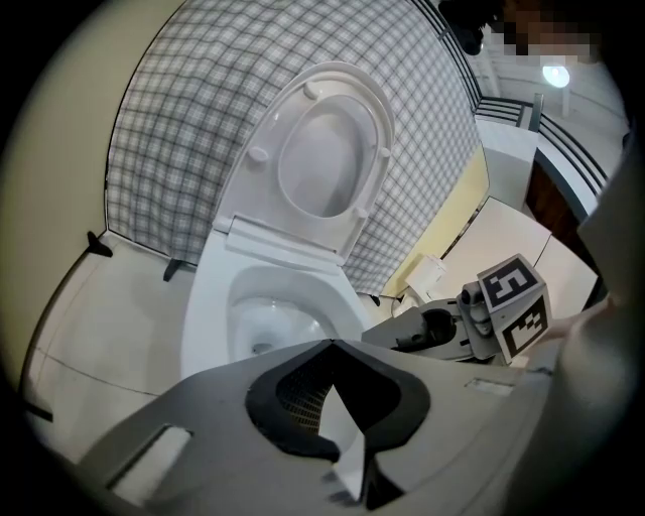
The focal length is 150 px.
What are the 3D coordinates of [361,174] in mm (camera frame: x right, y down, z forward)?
(107, -245, 400)

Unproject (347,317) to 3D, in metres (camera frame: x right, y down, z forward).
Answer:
(0.054, 0.137, 0.340)

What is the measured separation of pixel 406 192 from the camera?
79.0cm

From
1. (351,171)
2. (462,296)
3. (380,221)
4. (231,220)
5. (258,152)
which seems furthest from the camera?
(380,221)

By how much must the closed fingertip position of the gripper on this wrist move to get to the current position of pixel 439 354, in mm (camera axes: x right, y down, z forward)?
(117, 49, 15)

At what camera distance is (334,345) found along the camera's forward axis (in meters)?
0.096

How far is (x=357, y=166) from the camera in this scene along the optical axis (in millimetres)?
404

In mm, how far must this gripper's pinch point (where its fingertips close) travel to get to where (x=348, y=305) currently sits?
250

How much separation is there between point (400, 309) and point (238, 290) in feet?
4.616

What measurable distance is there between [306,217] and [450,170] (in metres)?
1.166

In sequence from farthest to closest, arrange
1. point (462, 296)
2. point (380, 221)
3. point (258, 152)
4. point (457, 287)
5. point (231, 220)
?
1. point (457, 287)
2. point (380, 221)
3. point (231, 220)
4. point (258, 152)
5. point (462, 296)

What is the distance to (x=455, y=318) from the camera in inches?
5.89

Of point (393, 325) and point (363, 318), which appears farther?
point (363, 318)

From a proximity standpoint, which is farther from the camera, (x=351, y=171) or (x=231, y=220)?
(x=351, y=171)

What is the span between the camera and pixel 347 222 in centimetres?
42.5

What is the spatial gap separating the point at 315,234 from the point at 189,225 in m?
0.549

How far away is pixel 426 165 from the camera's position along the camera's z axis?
0.719 metres

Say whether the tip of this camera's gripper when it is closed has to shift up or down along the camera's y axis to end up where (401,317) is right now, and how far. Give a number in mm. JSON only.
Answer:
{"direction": "down", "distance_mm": 22}

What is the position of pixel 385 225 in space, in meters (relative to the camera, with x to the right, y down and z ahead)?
(0.374, -0.209, 0.881)

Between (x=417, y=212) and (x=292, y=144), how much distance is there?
3.060 feet

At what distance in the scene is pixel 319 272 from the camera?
15.61 inches

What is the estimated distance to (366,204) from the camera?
16.33 inches

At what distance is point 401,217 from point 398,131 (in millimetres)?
497

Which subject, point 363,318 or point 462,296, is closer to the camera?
point 462,296

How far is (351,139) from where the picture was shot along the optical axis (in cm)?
36.0

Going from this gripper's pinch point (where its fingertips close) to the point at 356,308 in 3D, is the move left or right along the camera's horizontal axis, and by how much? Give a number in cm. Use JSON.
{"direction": "right", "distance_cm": 6.8}

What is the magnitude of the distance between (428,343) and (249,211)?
1.287 ft
